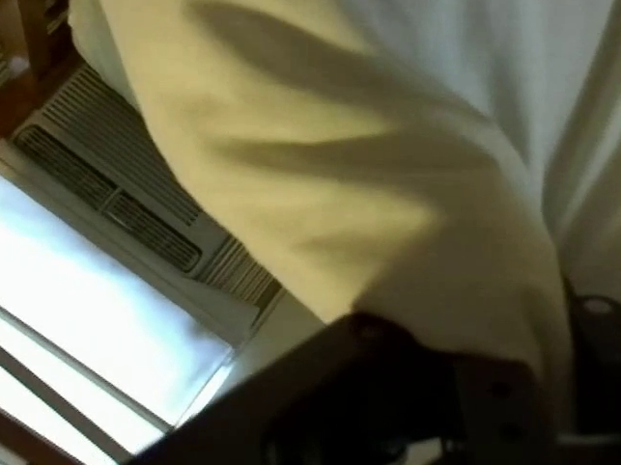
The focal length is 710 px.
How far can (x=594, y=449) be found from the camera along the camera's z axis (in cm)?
9.3

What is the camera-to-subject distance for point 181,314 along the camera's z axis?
5.579 ft

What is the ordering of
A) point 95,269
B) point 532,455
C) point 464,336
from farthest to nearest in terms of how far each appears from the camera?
point 95,269
point 464,336
point 532,455

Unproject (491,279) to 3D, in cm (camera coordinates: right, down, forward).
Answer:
(3.1, 0.8, 12.1)

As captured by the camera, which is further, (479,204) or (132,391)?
(132,391)

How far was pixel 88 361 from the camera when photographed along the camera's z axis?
65.59 inches

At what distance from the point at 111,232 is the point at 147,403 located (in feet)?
1.319

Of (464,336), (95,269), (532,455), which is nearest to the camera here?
(532,455)

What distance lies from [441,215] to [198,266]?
160.9cm

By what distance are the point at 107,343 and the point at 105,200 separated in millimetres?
327

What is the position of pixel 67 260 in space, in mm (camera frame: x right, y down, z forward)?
(-543, 62, 1655)

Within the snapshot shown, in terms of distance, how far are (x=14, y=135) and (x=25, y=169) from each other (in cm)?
7.8

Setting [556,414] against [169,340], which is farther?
[169,340]

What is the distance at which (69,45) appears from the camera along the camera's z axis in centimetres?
141.3

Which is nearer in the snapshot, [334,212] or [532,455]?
[532,455]

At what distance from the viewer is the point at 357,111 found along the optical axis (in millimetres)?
129

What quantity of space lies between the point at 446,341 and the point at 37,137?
1.646 m

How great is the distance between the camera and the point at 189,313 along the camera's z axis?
170.4 centimetres

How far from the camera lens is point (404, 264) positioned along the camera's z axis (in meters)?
0.123

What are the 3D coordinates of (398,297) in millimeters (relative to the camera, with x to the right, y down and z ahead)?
(15, 11, 123)

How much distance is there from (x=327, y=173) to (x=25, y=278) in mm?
1641

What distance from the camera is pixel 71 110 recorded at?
1633 mm

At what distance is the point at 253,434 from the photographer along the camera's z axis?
97 millimetres
